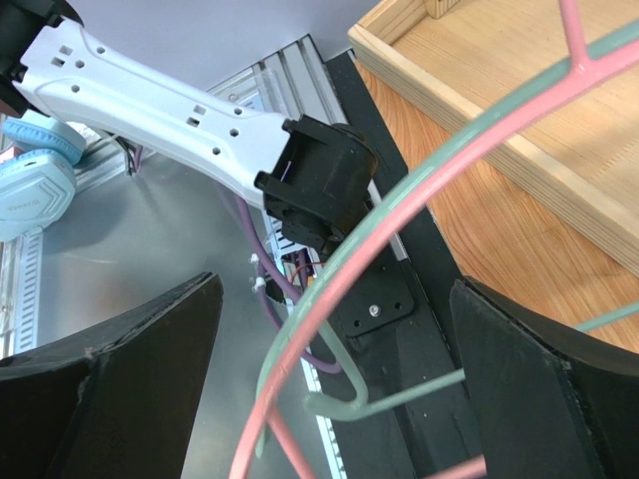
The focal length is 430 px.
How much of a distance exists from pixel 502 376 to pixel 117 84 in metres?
0.309

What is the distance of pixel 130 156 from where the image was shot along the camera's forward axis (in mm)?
618

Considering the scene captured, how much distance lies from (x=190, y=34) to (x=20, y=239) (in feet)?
1.307

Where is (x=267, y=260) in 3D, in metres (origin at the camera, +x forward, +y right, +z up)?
(0.455, -0.054, -0.022)

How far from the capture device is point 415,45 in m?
0.496

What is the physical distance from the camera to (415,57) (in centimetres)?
48.9

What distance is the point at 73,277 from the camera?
22.64 inches

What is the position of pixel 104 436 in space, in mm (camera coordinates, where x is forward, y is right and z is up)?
(80, -40, -36)

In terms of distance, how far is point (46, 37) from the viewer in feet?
0.998

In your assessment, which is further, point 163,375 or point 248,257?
point 248,257

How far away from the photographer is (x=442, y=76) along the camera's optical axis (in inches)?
18.28

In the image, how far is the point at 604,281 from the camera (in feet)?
1.089

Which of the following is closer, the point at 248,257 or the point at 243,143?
the point at 243,143

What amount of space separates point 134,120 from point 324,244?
0.533 feet

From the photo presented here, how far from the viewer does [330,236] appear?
0.324m

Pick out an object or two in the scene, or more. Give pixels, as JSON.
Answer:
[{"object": "pale green hanger", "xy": [385, 404]}, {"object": "pink hanger", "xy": [474, 150]}]

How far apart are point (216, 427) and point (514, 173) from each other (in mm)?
365
